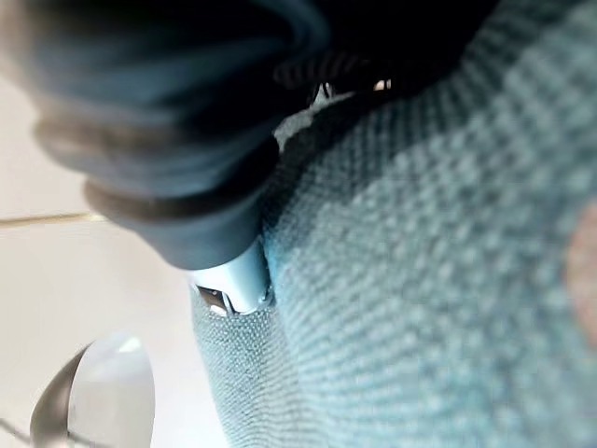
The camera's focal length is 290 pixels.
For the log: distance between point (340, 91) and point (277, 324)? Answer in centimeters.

I get 7.4cm.

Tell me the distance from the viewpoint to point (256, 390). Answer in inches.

I'd say 4.9in.

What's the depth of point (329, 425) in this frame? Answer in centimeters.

Around 7.8cm.

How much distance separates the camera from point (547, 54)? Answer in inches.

I'd say 1.4in.

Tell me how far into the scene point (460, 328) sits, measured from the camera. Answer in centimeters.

5.1cm from the camera.

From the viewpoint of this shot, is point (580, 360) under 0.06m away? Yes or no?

Yes

